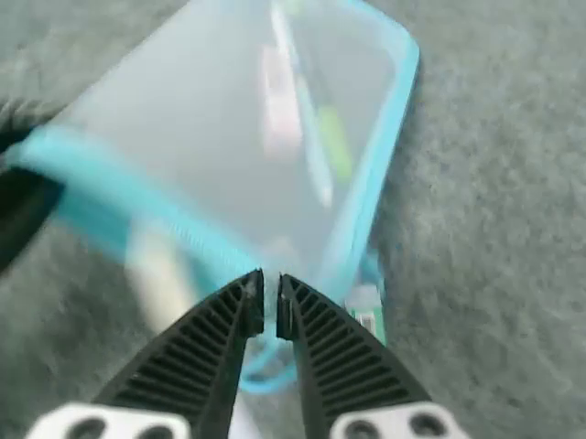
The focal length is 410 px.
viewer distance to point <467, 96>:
27.5 centimeters
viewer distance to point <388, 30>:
28.2 centimeters
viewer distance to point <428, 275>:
24.2 centimeters
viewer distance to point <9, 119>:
14.0 centimeters
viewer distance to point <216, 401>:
8.7 centimeters
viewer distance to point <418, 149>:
26.2 centimeters
